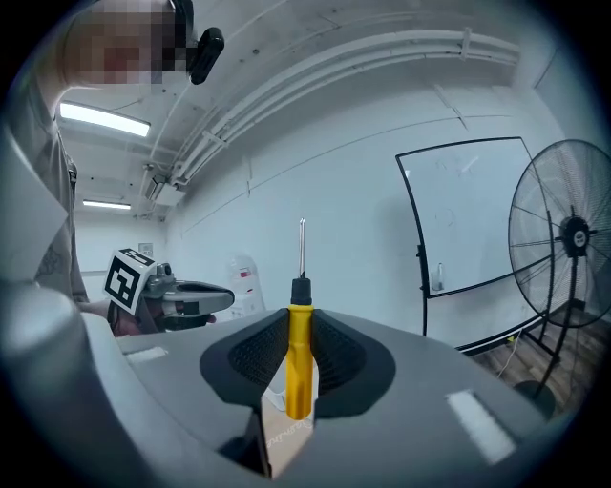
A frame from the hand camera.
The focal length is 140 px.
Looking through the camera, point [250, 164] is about 177.3 centimeters away.
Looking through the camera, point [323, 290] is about 126.9 centimeters away.
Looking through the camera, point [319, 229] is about 129.9 centimeters away.
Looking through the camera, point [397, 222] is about 98.8 centimeters away.
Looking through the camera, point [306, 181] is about 136.5 centimeters away.
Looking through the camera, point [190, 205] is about 270.9 centimeters away.
